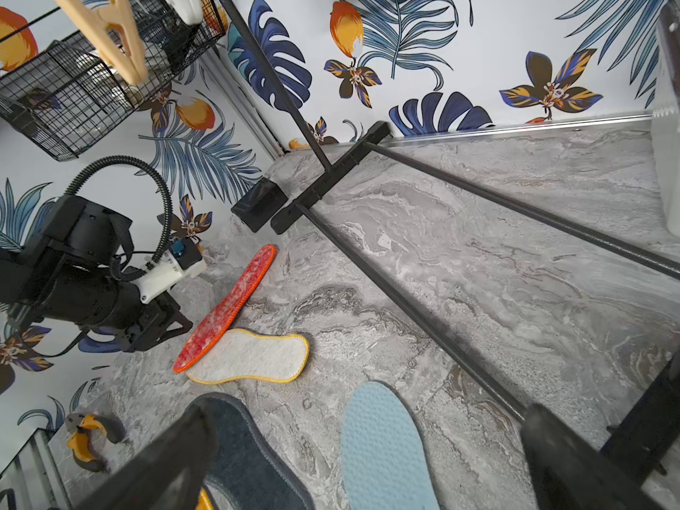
* **point column 608, row 20 range from camera (mm):** 359
* **point column 99, row 270 range from camera (mm):** 428
* **point column 626, row 378 range from camera (mm):** 250
* **point column 616, row 108 range from camera (mm):** 423
* **point column 594, row 103 range from camera (mm):** 435
* **point column 348, row 85 range from camera (mm):** 652
* **sensor-to-point column 247, row 65 distance (mm):** 758
